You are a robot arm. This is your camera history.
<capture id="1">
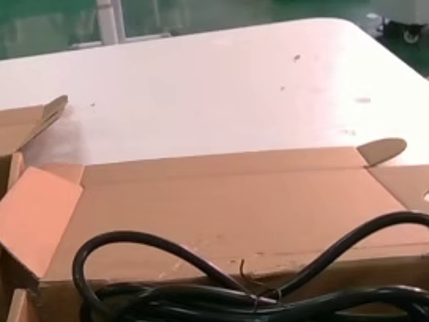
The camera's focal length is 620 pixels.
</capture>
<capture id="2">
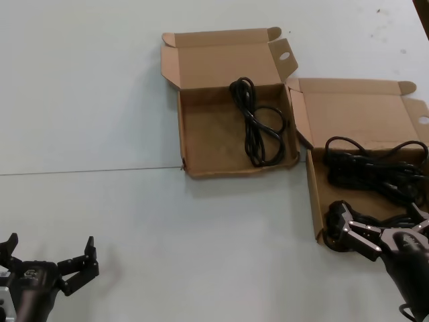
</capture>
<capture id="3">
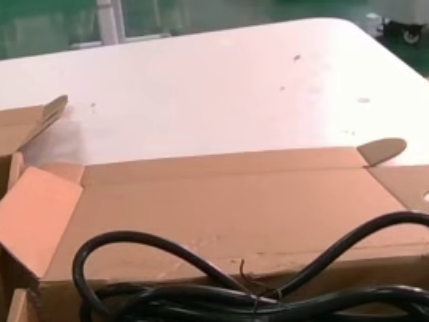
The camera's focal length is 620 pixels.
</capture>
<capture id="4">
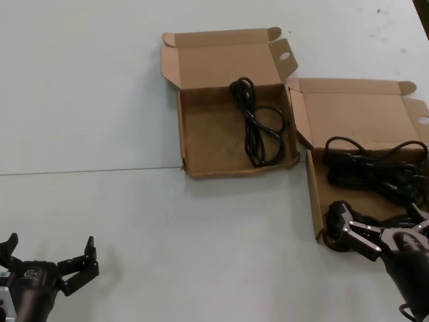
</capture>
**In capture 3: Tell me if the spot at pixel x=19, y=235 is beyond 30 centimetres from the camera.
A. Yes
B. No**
A. Yes

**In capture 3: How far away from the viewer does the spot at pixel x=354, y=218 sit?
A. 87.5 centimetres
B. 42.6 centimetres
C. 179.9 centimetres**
B. 42.6 centimetres

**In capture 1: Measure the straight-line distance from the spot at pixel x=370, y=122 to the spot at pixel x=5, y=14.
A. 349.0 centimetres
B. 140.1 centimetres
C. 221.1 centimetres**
A. 349.0 centimetres

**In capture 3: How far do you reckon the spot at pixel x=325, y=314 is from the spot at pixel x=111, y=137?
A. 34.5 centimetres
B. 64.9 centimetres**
A. 34.5 centimetres

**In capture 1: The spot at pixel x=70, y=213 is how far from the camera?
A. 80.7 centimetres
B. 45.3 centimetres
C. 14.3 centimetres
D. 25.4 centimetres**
B. 45.3 centimetres

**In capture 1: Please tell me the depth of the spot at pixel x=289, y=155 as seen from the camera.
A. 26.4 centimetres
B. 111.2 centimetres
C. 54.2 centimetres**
C. 54.2 centimetres

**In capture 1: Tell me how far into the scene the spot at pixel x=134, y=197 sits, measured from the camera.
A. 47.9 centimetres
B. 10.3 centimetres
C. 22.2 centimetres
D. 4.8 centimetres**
A. 47.9 centimetres

